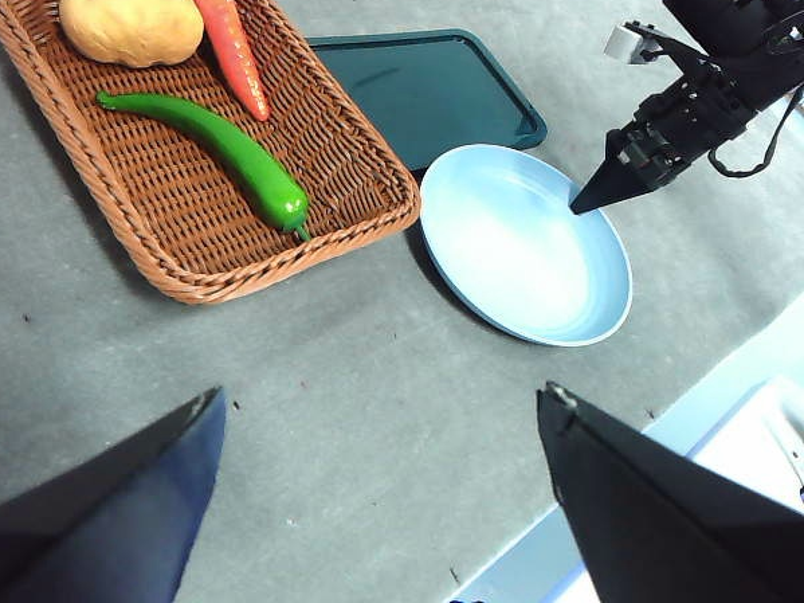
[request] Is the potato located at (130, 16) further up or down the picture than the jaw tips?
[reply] Up
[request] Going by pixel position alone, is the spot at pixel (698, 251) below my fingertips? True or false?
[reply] False
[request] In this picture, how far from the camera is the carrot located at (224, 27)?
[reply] 45 centimeters
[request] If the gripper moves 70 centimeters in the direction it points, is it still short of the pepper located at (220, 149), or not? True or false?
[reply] False
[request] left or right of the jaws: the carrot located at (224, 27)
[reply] Left
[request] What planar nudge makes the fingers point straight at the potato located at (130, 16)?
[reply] Left: 17 centimeters, up: 9 centimeters
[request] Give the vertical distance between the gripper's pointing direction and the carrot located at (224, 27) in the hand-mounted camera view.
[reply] Up: 9 centimeters
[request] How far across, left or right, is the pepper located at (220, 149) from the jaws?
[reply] Left: 11 centimeters
